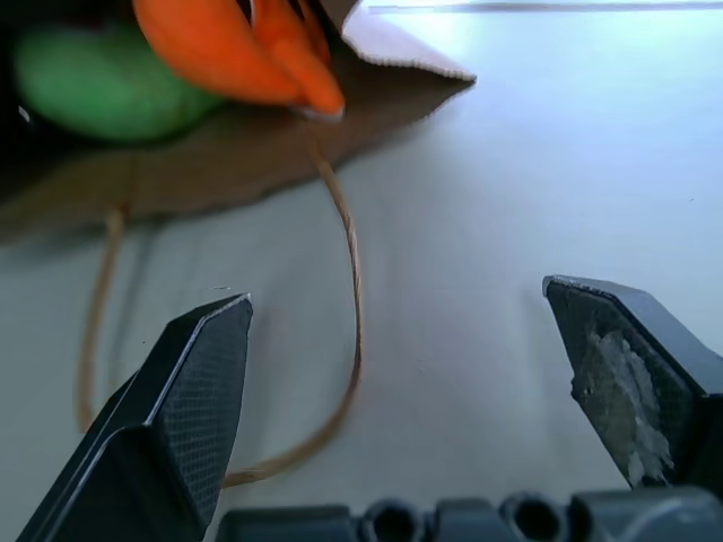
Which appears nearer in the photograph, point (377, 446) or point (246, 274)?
point (377, 446)

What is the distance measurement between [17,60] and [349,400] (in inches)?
6.44

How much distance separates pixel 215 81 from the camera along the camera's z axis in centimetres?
14.4

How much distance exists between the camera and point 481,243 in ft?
0.438

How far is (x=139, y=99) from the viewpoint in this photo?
16.0 cm

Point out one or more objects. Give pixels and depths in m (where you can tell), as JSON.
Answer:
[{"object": "toys", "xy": [244, 46], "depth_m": 0.142}, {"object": "loose cord handle", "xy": [356, 282]}]

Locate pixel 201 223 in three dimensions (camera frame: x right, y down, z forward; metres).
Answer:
(-0.053, -0.017, 0.153)

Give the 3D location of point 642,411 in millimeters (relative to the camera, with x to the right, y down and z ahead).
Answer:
(44, 22, 68)

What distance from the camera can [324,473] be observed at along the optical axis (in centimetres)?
9.8

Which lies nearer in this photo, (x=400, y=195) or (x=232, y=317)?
(x=232, y=317)

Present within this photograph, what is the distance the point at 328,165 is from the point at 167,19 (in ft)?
0.218

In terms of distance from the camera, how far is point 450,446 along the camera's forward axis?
99 millimetres

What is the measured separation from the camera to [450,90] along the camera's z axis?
0.528 ft

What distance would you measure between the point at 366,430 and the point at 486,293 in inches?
1.96

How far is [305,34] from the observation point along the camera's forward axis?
15.6 cm

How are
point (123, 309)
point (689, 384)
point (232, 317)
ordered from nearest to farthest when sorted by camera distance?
point (689, 384) → point (232, 317) → point (123, 309)

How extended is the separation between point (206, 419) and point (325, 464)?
0.037 metres

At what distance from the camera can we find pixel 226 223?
5.97 inches
